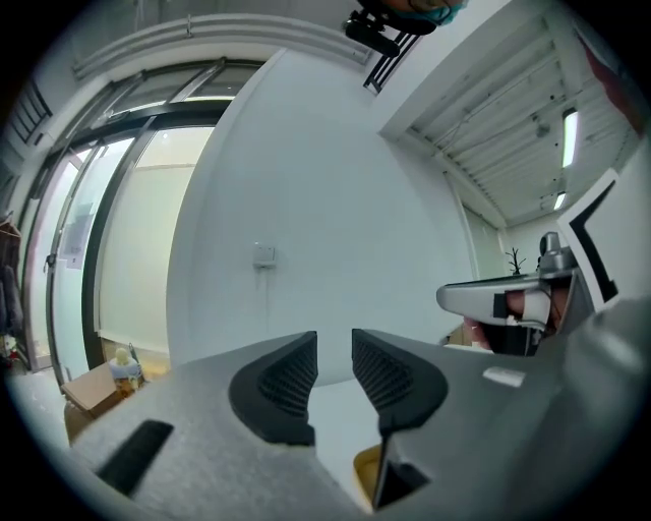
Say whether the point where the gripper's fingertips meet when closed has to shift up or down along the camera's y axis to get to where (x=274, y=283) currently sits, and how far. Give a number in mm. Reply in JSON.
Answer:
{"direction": "down", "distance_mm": 54}

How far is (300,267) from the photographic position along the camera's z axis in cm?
60.8

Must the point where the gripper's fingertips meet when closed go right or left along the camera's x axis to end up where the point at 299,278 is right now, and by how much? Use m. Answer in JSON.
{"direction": "left", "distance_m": 0.130}

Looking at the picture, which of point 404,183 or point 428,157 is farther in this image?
point 428,157

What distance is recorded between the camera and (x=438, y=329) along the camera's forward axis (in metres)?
0.886

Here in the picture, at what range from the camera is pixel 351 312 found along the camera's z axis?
2.127 ft

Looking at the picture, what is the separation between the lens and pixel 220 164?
1.803 ft

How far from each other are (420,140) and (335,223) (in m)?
1.497

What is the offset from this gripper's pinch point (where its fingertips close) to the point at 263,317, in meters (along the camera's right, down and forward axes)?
(-0.249, 0.176, 0.399)

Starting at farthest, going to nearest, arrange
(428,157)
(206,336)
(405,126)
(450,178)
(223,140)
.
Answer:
(450,178) → (428,157) → (405,126) → (223,140) → (206,336)

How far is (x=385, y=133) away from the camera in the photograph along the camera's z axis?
3.648 feet

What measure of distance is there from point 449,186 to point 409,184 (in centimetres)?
100.8

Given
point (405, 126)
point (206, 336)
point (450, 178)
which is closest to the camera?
point (206, 336)

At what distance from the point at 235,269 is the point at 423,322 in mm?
1052

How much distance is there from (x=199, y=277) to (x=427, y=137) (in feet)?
7.584

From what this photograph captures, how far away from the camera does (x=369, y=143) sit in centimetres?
100.6

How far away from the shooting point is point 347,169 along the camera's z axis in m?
0.836

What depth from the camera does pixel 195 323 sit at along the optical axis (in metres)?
0.407

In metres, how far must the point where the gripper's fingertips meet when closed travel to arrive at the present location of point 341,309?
0.556

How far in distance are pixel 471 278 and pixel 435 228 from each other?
0.825 m

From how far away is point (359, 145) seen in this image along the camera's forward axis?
3.115 feet

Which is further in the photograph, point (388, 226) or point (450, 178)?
point (450, 178)

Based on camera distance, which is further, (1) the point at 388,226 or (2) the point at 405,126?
(2) the point at 405,126

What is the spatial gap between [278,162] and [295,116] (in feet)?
1.528

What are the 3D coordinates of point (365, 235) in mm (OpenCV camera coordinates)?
(183, -101, 777)

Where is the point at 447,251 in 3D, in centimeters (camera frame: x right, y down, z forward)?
(99.6, -2.7, 112.4)

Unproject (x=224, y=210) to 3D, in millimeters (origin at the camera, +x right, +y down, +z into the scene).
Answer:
(-424, -180, 530)
